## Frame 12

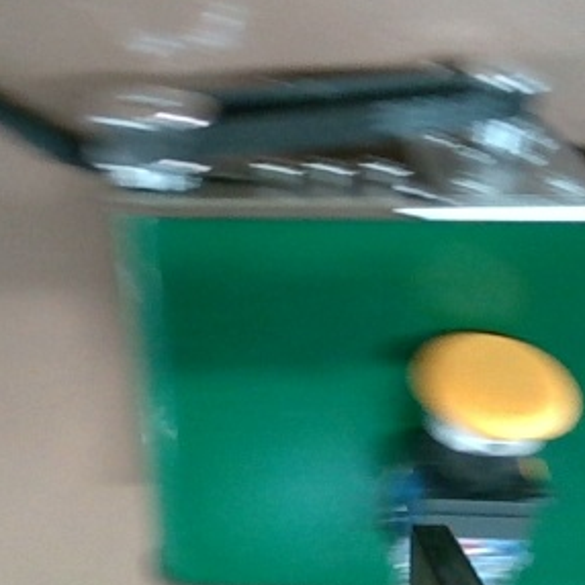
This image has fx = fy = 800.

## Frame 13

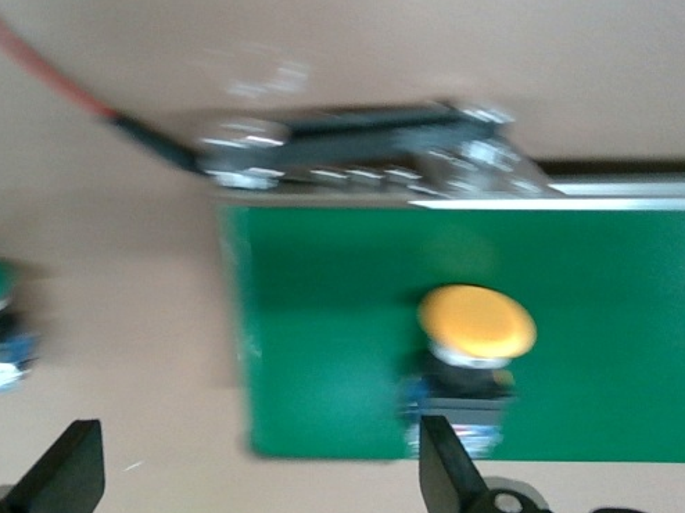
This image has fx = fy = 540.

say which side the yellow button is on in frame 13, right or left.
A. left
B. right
B.
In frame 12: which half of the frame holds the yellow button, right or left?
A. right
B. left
A.
